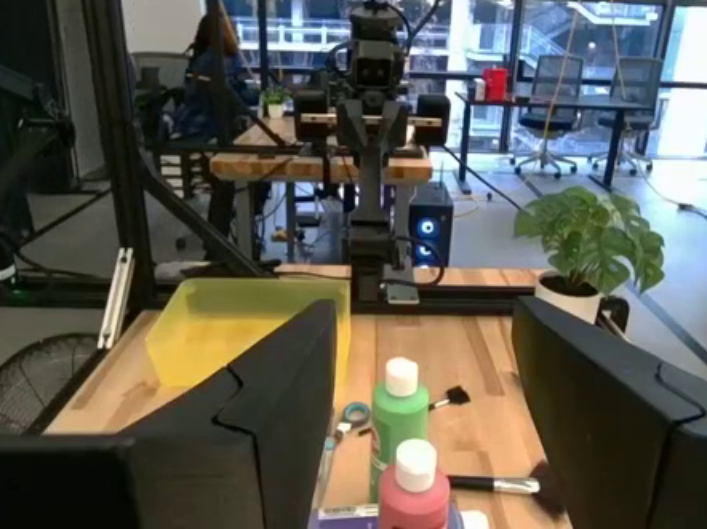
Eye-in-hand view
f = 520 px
the pink bottle camera depth (centimeters): 34.4
required vertical end effector shift to the pink bottle, wrist frame (centimeters; use signs: + is down): +21.6
